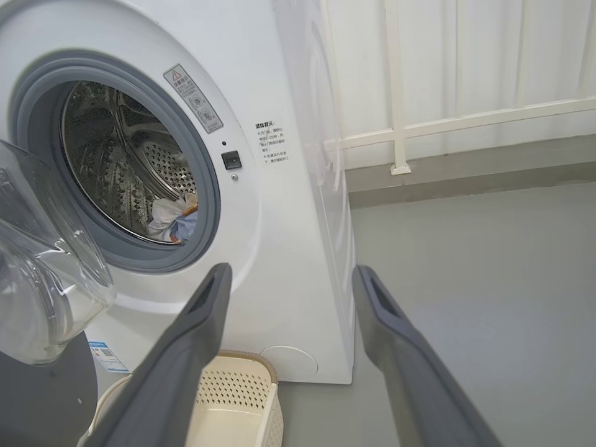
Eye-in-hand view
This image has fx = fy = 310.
Which has the larger distance to the camera, the white railing near (x=505, y=114) or point (x=232, y=61)? Use a full sentence.

When the white railing near (x=505, y=114) and point (x=232, y=61) are compared by camera distance, the farther is the white railing near (x=505, y=114).

Point (x=575, y=247) vs point (x=208, y=329), which is nearer the lens? Use a full sentence.

Comparing point (x=575, y=247) and point (x=208, y=329), the smaller distance from the camera belongs to point (x=208, y=329).

What's the distance to point (x=307, y=380) from the camera position? Answer in centimeters. Use a full sentence.

Seen from the camera, point (x=307, y=380) lies at a depth of 53.6 centimeters.

depth of point (x=483, y=111)
Answer in centimeters. Use a full sentence.

Seen from the camera, point (x=483, y=111) lies at a depth of 105.2 centimeters.

In this picture, how far from the camera is point (x=458, y=199)? Answer in centimeters. Use a full sentence.

Seen from the camera, point (x=458, y=199) lies at a depth of 107.7 centimeters.

What's the camera's distance to point (x=399, y=87)? Answer in centimeters. Use a full sentence.

Point (x=399, y=87) sits 102.6 centimeters from the camera.

